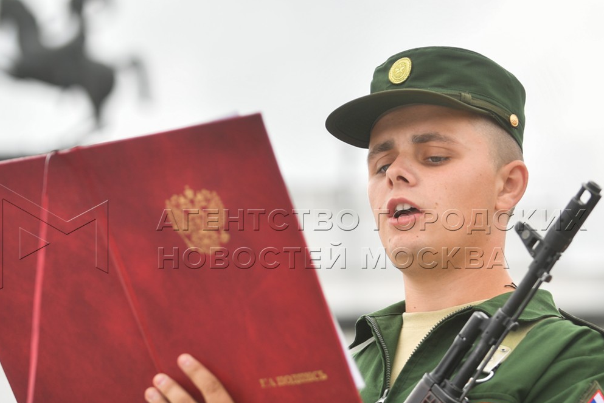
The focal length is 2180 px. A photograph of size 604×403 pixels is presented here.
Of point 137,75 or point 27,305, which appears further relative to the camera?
point 137,75

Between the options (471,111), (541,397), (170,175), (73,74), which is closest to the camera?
(170,175)

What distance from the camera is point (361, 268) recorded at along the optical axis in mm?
23902

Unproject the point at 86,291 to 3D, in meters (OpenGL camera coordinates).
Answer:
(-0.39, -0.16, -3.95)

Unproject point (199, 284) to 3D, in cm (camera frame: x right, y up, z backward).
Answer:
(-18, -14, -372)

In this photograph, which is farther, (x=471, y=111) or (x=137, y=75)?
(x=137, y=75)

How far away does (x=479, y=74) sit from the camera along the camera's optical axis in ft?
16.7

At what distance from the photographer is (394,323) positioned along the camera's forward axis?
208 inches

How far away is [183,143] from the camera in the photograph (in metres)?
3.54

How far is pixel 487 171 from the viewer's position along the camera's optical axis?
5.06 meters

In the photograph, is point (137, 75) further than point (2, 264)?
Yes

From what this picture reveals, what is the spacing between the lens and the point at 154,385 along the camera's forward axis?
12.6 feet

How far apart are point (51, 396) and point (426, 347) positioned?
1010 millimetres

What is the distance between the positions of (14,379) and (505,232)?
5.12 ft

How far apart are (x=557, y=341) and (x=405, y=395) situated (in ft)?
1.55

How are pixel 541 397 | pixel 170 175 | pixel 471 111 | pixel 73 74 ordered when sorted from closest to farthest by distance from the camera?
pixel 170 175
pixel 541 397
pixel 471 111
pixel 73 74

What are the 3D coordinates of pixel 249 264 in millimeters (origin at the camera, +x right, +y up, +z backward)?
(-87, -104, -3594)

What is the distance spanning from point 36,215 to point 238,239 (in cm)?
51

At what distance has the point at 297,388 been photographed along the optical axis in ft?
12.1

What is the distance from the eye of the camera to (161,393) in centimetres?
382

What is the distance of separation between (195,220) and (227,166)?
0.17 meters

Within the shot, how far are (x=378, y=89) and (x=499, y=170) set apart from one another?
348 mm

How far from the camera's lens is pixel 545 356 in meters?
4.38
